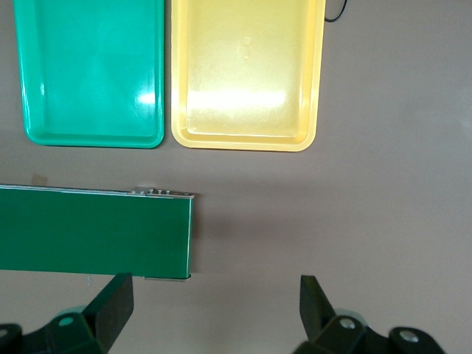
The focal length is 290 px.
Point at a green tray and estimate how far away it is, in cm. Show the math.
Pixel: (91, 54)
Edges: (20, 74), (162, 74)
Span in the image = 162 - 20 = 142 px
Actual span ~ 25.0 cm
Depth = focal length * actual span / span in the image = 290 * 25.0 / 142 = 51.1 cm
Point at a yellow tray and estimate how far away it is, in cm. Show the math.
Pixel: (246, 55)
Edges: (172, 75), (319, 75)
Span in the image = 319 - 172 = 147 px
Actual span ~ 26.4 cm
Depth = focal length * actual span / span in the image = 290 * 26.4 / 147 = 52.1 cm
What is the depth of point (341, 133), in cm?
55.1
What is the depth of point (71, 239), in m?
0.498
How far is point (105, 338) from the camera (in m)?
0.119
